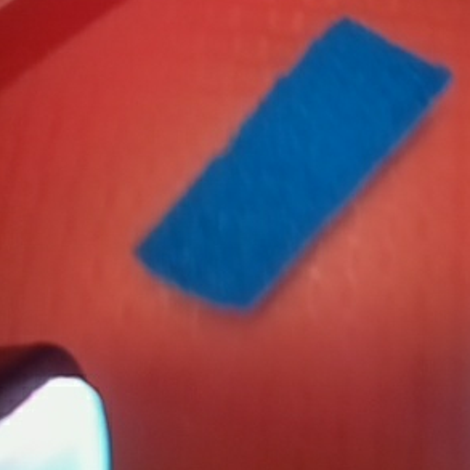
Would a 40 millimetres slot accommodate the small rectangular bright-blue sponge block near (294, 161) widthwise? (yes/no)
yes
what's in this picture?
a blurry close-up of a blue rectangular piece lying on a red surface, with part of a dark and white object poking in at the bottom left corner.
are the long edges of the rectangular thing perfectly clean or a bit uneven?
a bit uneven
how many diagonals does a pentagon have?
a pentagon has five diagonals.
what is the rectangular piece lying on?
it's lying on a red surface.
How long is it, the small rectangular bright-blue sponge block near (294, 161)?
Approximately 72 millimetres.
